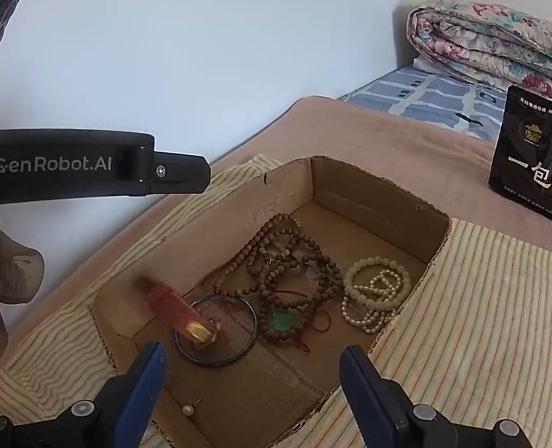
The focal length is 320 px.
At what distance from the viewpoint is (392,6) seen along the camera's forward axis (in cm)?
87.1

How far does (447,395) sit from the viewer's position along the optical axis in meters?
0.185

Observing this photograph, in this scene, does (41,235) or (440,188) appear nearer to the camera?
(41,235)

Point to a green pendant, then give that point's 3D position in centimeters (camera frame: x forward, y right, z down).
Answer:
[282, 319], at (24.9, 0.6, 7.6)

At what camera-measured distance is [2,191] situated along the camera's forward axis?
58mm

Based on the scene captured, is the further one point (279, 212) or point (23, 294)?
point (279, 212)

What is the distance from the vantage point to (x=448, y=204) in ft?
1.162

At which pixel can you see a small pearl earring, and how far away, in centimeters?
(187, 411), 19.1 centimeters

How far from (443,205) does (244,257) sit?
9.77 inches

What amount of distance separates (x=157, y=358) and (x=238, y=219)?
0.209 meters

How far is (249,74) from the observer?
1.647ft

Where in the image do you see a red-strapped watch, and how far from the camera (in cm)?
[177,314], 22.8 cm

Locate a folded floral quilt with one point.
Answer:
(500, 43)

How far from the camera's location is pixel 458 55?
2.776 feet

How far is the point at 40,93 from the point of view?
0.254 m

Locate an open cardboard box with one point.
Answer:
(435, 244)

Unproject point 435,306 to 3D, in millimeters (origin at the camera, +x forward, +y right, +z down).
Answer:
(247, 141, 67)

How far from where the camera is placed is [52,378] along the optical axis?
0.707 feet

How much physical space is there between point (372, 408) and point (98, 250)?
1.215ft

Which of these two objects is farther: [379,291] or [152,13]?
[152,13]

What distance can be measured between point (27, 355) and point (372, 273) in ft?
1.174

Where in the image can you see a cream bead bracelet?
[376, 288]

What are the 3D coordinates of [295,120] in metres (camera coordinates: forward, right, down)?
(0.566, 0.038, -0.192)
